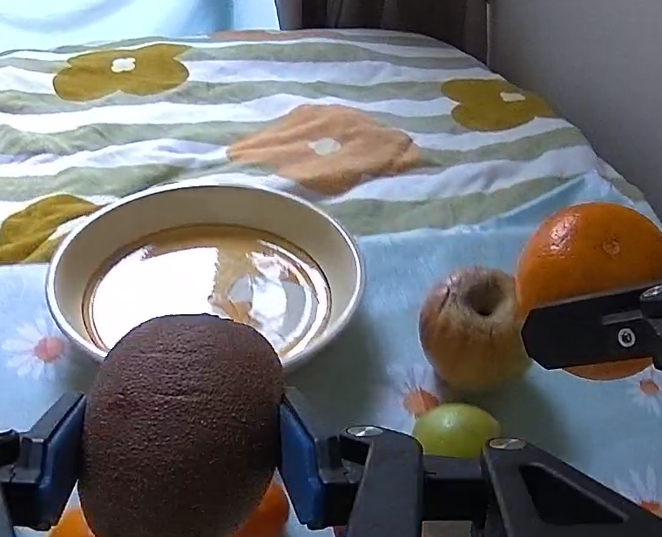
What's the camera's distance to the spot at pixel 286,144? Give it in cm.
It's 96.9 cm away.
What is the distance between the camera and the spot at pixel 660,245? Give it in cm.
Roughly 18.7 cm.
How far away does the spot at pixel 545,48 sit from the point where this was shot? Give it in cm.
The depth is 131.2 cm.
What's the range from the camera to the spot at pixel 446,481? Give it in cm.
About 10.0 cm.
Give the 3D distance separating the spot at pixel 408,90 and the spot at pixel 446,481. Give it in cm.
It comes to 112.5 cm.
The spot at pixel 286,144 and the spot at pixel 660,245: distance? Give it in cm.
That's roughly 82.1 cm.
